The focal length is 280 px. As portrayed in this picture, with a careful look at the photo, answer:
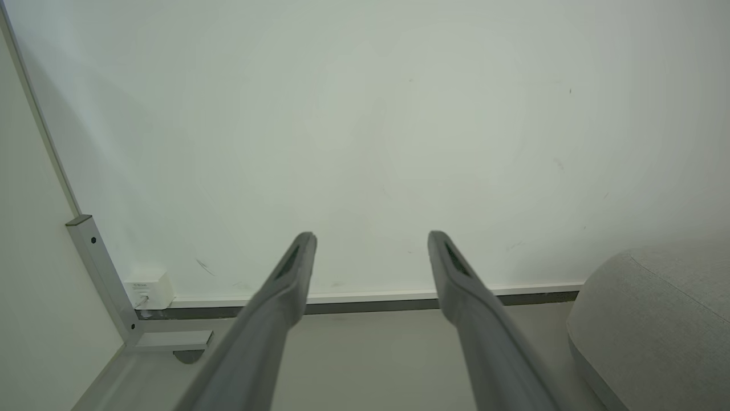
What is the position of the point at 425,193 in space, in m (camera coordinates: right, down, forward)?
(0.147, -0.060, 0.677)

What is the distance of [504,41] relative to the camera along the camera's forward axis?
54.9cm

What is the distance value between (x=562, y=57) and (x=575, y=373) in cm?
71.4

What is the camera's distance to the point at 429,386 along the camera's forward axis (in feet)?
2.013

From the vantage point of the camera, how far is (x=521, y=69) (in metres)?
0.572

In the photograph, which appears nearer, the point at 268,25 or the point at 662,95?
the point at 268,25

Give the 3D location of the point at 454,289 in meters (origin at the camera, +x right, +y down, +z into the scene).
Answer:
(0.026, 0.021, 0.081)

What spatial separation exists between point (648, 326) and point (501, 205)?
0.364 metres

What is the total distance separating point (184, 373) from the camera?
2.065 ft

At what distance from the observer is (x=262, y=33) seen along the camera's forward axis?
519mm

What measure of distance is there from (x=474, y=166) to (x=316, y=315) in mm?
588

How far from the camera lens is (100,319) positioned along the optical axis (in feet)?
1.787

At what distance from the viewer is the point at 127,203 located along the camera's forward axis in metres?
0.640

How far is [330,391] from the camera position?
0.604m

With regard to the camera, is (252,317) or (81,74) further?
(81,74)

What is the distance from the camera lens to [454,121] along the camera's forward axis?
1.998ft

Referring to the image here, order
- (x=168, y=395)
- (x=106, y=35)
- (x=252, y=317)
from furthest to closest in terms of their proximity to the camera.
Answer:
(x=168, y=395)
(x=106, y=35)
(x=252, y=317)

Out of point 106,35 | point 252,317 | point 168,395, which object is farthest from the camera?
point 168,395

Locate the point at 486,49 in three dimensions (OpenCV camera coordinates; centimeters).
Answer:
(24.6, -34.3, 55.4)

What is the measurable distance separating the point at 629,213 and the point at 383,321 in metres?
0.744

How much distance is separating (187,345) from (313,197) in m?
0.445

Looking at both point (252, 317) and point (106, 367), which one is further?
point (106, 367)

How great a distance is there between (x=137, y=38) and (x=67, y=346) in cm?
58.8
